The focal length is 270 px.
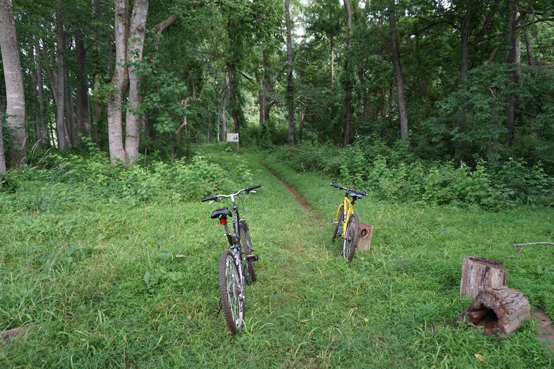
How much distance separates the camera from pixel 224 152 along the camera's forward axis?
21.2m

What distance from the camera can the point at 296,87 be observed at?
68.4 ft

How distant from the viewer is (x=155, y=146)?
14.4 meters

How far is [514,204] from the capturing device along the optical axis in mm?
6803

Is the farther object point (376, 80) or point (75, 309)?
point (376, 80)

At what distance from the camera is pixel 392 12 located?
39.2ft

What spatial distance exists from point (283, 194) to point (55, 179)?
6688 millimetres

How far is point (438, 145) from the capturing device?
477 inches

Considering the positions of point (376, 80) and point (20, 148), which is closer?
point (20, 148)

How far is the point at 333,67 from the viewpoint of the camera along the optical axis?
23.4 m

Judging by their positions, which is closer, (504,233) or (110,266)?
(110,266)

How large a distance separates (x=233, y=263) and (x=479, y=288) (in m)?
2.83

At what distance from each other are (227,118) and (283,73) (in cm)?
1748

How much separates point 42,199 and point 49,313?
4.14 m

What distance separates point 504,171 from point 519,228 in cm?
386

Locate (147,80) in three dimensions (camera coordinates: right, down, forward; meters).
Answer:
(-4.44, -3.58, 9.37)

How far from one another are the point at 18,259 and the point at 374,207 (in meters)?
7.07

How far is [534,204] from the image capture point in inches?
283

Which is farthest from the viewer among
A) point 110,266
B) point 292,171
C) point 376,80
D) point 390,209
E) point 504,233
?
point 376,80

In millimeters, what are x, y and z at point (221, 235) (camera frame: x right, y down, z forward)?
(-1060, 964, 5200)

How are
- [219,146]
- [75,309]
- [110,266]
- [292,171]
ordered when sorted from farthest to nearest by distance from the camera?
[219,146], [292,171], [110,266], [75,309]

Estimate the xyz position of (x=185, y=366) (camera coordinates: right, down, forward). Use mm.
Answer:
(-837, 1665, 2497)

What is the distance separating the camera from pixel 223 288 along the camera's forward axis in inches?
100
